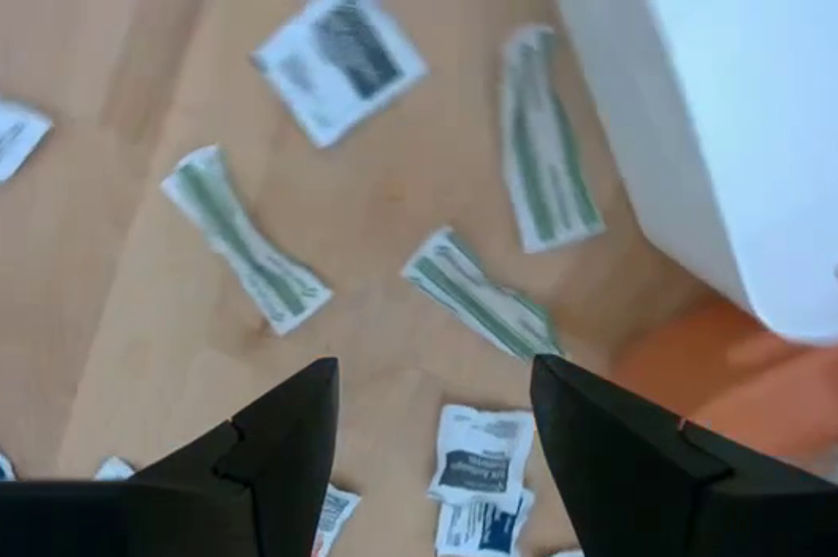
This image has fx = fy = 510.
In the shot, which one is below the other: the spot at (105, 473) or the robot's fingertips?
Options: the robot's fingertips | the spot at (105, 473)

the spot at (105, 473)

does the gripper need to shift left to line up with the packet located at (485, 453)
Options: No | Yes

No

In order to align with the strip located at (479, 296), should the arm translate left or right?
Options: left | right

right

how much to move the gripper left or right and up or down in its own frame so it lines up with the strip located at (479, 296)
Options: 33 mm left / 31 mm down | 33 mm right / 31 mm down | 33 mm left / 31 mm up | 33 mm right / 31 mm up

33 mm right / 31 mm down

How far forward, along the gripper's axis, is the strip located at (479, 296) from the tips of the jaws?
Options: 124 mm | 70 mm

124 mm

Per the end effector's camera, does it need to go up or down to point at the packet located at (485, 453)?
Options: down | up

down

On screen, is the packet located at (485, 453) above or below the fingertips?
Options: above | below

below

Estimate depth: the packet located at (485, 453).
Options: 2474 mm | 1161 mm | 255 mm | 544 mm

255 mm

